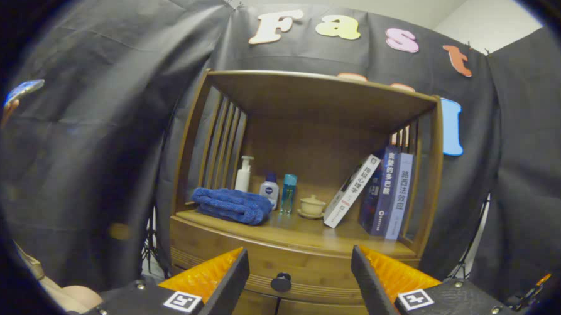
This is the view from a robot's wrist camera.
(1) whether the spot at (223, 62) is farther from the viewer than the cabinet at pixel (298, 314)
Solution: yes
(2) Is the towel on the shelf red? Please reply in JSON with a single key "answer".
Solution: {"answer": "no"}
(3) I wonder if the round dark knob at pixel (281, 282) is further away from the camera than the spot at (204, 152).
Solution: no
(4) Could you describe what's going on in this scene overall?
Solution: A wooden cabinet with an open shelf stands in front of dark draped fabric, with colorful cut-out letters hung above it. The shelf holds a blue towel, a few bottles, a small lidded pot and some books, and there is a drawer with a dark knob below. Two gripper fingers with orange parts and black-and-white square markers reach in from the bottom.
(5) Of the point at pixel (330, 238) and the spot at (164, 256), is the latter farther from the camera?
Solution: yes
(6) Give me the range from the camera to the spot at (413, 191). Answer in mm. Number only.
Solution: 404
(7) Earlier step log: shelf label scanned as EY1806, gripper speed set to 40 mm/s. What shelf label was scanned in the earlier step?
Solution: The scanned shelf label was EY1806.
